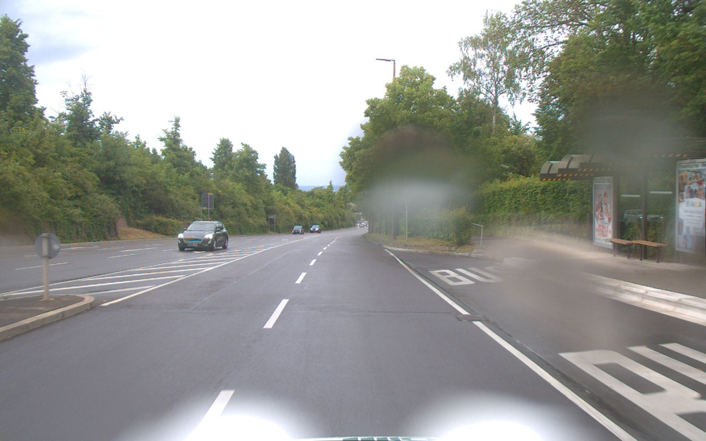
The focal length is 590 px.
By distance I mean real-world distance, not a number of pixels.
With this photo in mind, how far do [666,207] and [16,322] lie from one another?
14.8 m

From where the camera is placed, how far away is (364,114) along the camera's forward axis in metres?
35.0

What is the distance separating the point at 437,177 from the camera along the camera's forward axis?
3464 centimetres

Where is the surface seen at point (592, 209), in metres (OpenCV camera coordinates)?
(7.86, -0.25, 19.99)

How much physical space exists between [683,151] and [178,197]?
48.9 meters

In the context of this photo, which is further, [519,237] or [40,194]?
[40,194]

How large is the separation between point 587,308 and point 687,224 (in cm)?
563

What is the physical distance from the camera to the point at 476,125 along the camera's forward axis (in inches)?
1730

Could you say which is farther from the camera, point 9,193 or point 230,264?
point 9,193

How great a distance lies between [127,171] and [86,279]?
103 ft

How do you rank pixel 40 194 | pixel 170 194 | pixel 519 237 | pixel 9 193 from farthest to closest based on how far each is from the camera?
pixel 170 194 > pixel 40 194 > pixel 9 193 > pixel 519 237

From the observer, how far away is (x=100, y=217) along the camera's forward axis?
38.4 metres

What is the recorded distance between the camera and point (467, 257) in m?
22.4

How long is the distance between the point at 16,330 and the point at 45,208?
1098 inches

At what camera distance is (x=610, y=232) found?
17501mm

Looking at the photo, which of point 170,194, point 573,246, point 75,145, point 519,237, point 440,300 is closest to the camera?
point 440,300

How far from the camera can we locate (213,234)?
30.0m

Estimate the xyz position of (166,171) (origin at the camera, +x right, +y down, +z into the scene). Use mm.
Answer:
(-18091, -4120, 55798)

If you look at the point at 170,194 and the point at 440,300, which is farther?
the point at 170,194

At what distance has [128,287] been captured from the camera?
13.4 metres

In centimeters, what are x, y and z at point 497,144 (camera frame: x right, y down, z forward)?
(947, -471, 4046)

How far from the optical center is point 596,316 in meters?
9.11

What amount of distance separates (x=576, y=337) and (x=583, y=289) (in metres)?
4.71
